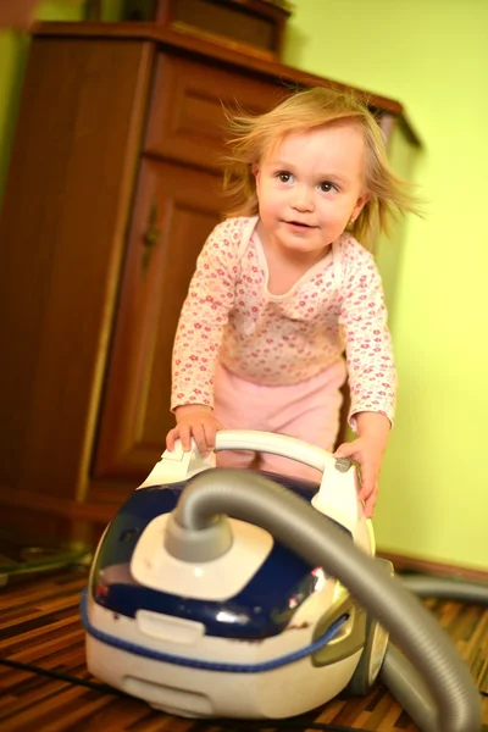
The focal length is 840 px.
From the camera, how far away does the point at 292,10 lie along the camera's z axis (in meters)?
1.86

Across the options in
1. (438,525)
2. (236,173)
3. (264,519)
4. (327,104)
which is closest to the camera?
(264,519)

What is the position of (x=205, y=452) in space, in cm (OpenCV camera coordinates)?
(-4, 8, 81)

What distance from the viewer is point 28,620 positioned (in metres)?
0.85

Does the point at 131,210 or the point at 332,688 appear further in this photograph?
the point at 131,210

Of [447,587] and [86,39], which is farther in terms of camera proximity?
[86,39]

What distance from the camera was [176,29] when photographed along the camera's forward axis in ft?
4.92

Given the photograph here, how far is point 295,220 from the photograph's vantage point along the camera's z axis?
0.98 metres

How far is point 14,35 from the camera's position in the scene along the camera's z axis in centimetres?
162

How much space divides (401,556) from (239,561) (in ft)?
3.73

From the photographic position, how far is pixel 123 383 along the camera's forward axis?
1522 millimetres

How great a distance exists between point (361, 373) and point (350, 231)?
285 mm

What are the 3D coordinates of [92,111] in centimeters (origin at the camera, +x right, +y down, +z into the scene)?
(-28, -46, 153)

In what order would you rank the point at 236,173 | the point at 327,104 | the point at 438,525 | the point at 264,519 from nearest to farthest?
the point at 264,519, the point at 327,104, the point at 236,173, the point at 438,525

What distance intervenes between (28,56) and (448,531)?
1237mm

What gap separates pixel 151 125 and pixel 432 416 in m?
0.80

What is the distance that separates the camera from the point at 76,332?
1.52 m

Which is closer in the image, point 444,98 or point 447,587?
point 447,587

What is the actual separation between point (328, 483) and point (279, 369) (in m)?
0.44

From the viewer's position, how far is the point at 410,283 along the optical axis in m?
1.77

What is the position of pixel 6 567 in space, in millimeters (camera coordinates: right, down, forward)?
(-284, 242, 1007)

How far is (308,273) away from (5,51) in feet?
2.95

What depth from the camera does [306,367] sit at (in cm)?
119
